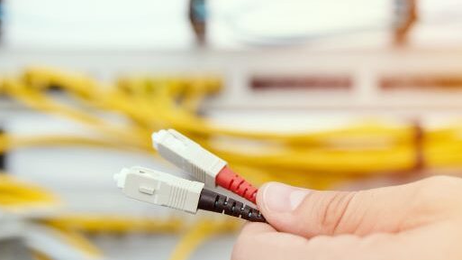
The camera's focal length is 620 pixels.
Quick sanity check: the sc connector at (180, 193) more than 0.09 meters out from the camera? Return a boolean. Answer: true
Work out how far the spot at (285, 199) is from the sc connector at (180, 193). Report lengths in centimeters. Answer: 3.3 centimeters
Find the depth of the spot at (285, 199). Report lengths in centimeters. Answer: 20.1 centimeters
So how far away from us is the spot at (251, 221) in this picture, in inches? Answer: 8.2 inches
